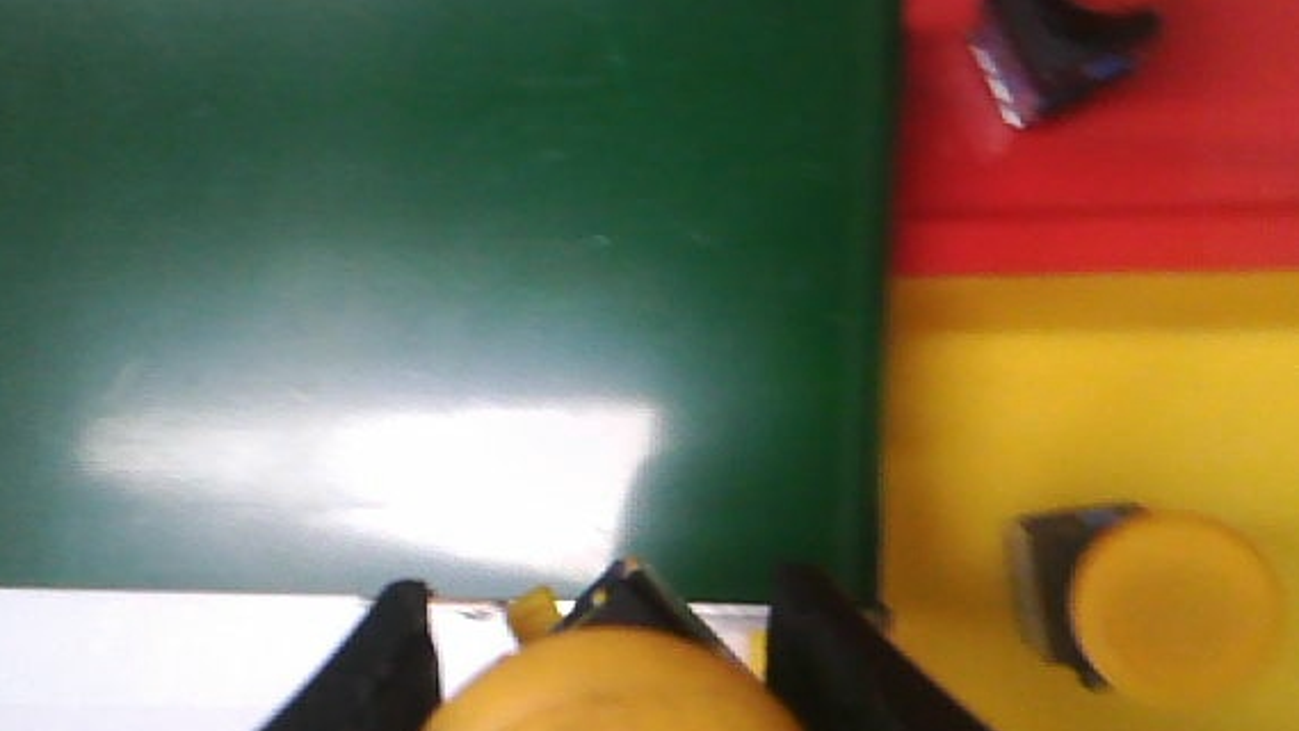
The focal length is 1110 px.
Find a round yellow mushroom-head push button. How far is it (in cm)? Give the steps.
Pixel: (1176, 597)
Edges: (1175, 512), (1175, 704)
Apparent size = 704 − 512 = 192 px
Actual size ≈ 3.7 cm
Distance = focal length × actual size ÷ apparent size = 1110 × 3.7 ÷ 192 = 21.4 cm
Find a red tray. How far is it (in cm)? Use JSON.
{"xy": [1197, 165], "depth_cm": 29.6}
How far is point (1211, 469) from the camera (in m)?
0.291
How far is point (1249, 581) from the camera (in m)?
0.218
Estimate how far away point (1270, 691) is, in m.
0.283
